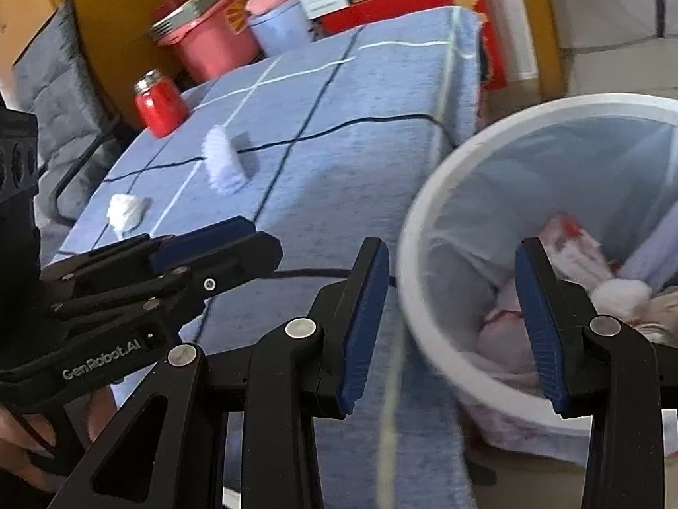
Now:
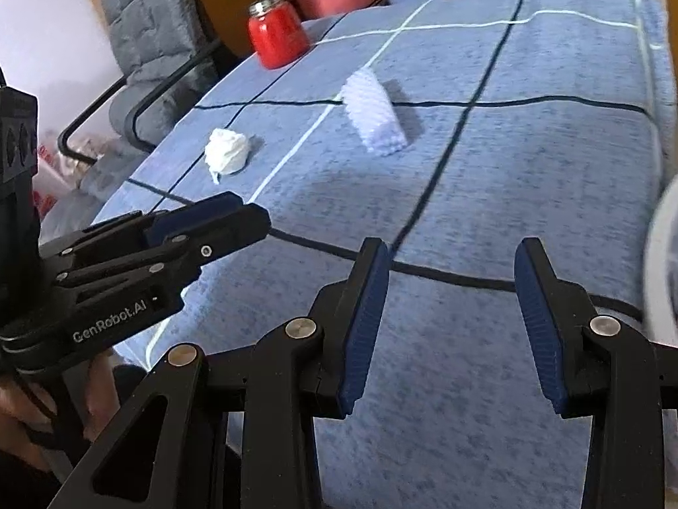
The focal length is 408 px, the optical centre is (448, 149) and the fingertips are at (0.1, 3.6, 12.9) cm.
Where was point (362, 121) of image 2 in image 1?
[212, 169]
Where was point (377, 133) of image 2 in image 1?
[220, 177]
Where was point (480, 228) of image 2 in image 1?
[285, 235]
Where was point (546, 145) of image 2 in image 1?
[338, 162]
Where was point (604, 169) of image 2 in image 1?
[380, 172]
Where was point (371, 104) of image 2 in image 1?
[218, 155]
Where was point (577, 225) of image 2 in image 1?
[351, 220]
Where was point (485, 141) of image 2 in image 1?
[298, 168]
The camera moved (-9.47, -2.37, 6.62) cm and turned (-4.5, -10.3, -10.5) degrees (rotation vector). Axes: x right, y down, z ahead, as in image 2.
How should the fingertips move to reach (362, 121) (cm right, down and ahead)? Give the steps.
Same point in image 1: (212, 169)
Lens distortion: too large to triangulate
Depth by eye: about 32.1 cm
Right of the camera = (x - centre x) * depth / focal length = (362 - 448) * 32.1 / 408 = -6.8 cm
Down from the camera = (y - centre y) * depth / focal length = (121 - 149) * 32.1 / 408 = -2.2 cm
Offset = (right, down, depth) - fingertips = (-6.8, -2.2, 32.1) - (0.1, 3.6, 12.9) = (-6.9, -5.8, 19.2) cm
Between the fingers? no
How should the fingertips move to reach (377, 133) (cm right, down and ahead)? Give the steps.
Same point in image 1: (220, 177)
Lens distortion: too large to triangulate
Depth by eye: about 30.3 cm
Right of the camera = (x - centre x) * depth / focal length = (377 - 448) * 30.3 / 408 = -5.3 cm
Down from the camera = (y - centre y) * depth / focal length = (133 - 149) * 30.3 / 408 = -1.2 cm
Offset = (right, down, depth) - fingertips = (-5.3, -1.2, 30.3) - (0.1, 3.6, 12.9) = (-5.4, -4.8, 17.4) cm
Between the fingers? no
